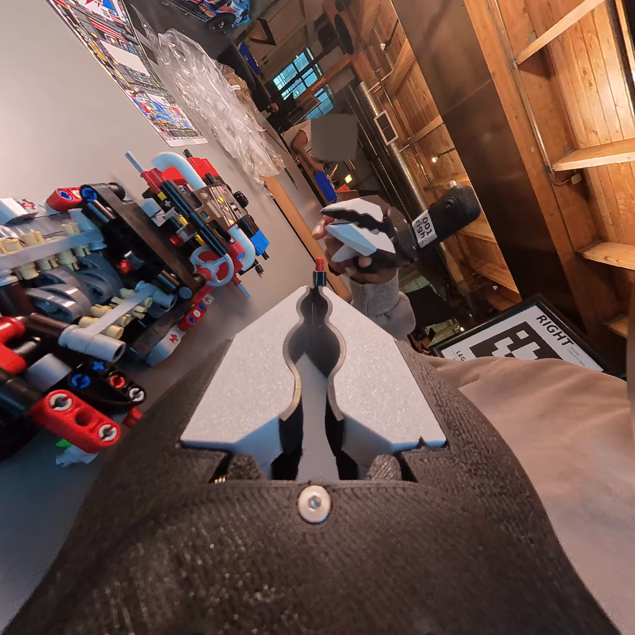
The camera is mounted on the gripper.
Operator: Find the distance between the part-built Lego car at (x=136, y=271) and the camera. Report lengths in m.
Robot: Estimated at 0.124 m.
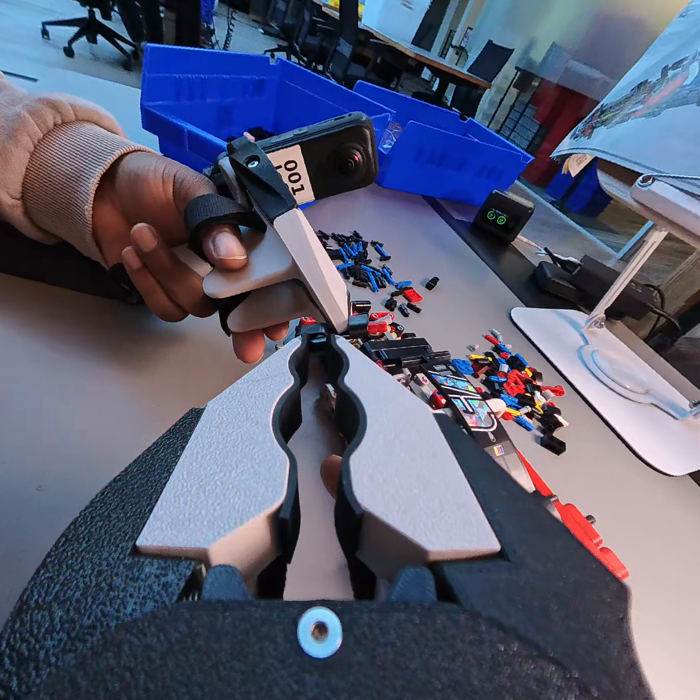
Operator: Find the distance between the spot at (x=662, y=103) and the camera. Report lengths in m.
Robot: Estimated at 0.377 m.
